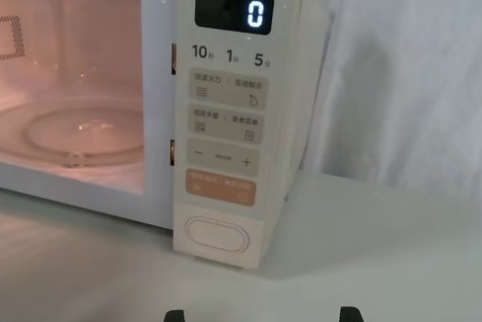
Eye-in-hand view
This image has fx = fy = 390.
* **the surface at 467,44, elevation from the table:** 19 centimeters
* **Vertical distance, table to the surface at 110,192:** 4 centimeters
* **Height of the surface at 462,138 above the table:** 6 centimeters
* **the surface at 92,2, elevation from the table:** 18 centimeters
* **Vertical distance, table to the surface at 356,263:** 0 centimeters
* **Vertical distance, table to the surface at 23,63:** 10 centimeters
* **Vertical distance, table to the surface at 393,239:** 0 centimeters
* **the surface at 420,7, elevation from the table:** 23 centimeters
